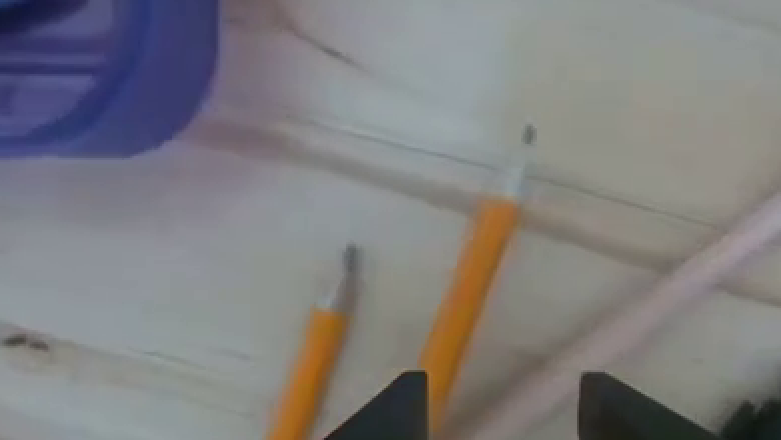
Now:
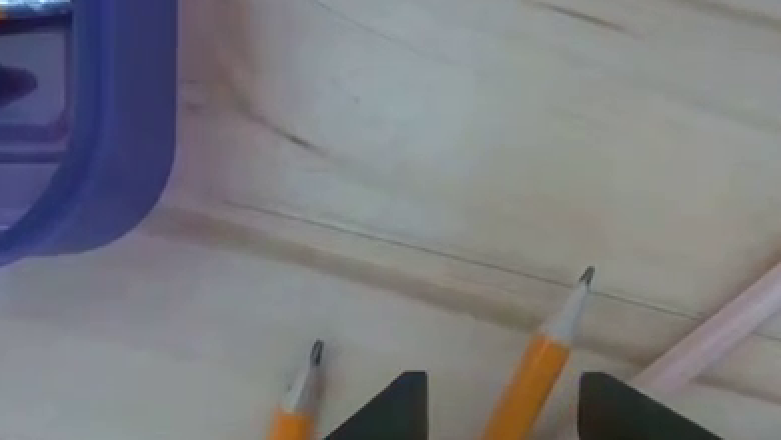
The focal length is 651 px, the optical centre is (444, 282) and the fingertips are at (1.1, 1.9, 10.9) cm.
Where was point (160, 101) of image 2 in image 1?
[201, 13]
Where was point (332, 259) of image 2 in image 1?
[365, 167]
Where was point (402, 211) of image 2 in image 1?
[432, 121]
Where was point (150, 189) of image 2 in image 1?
[191, 96]
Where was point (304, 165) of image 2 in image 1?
[340, 76]
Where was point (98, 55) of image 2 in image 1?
out of view
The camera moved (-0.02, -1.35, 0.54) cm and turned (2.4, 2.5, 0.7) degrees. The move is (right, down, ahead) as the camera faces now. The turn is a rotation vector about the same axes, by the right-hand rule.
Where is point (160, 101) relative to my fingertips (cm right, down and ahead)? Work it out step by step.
In image 1: (201, 13)
Lens distortion: small
Without the rotation = (201, 13) rotated by (-2.4, -2.5, -0.7) degrees = (169, 43)
Shift in y = 43 - 101 = -58 px
Pixels from centre = 43 - 282 = -239 px
Depth = (focal length * move down - pixels from centre * move ahead) / shift = (651 * (-1.35) - (-239) * 0.54) / (-58) = (-878.85 - (-129.06)) / (-58) = -749.79 / (-58) = 12.9 cm
Right of the camera = (x - centre x) * depth / focal length = (160 - 444) * 12.9 / 651 = -5.6 cm
Down from the camera = (y - centre y) * depth / focal length = (101 - 282) * 12.9 / 651 = -3.6 cm
From the fingertips = (right, down, depth) - fingertips = (-5.6, -3.6, 12.9) - (1.1, 1.9, 10.9) = (-6.7, -5.5, 2.0) cm
Is that point where the fingertips would close? no
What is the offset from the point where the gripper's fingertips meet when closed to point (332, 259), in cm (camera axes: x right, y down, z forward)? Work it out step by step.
In image 1: (365, 167)
Lens distortion: small
Without the rotation = (365, 167) rotated by (-2.4, -2.5, -0.7) degrees = (335, 195)
Shift in y = 195 - 259 = -64 px
Pixels from centre = 195 - 282 = -87 px
Depth = (focal length * move down - pixels from centre * move ahead) / shift = (651 * (-1.35) - (-87) * 0.54) / (-64) = (-878.85 - (-46.98)) / (-64) = -831.87 / (-64) = 13.0 cm
Right of the camera = (x - centre x) * depth / focal length = (332 - 444) * 13.0 / 651 = -2.2 cm
Down from the camera = (y - centre y) * depth / focal length = (259 - 282) * 13.0 / 651 = -0.5 cm
From the fingertips = (right, down, depth) - fingertips = (-2.2, -0.5, 13.0) - (1.1, 1.9, 10.9) = (-3.3, -2.4, 2.1) cm
Is that point where the fingertips would close? no
